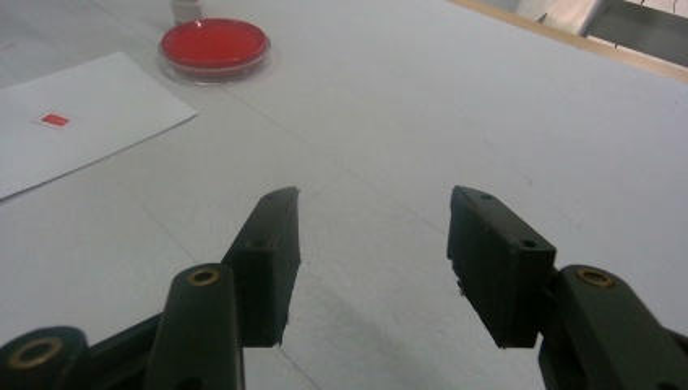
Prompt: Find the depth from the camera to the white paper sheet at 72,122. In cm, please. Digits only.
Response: 20.6

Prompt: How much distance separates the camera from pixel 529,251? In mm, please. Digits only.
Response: 68

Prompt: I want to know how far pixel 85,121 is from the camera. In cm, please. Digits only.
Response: 20.7

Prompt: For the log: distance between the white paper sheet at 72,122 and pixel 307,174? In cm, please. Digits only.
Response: 14.4

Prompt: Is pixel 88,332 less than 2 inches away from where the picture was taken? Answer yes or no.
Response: No.

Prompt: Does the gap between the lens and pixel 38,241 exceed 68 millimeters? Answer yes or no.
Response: Yes.

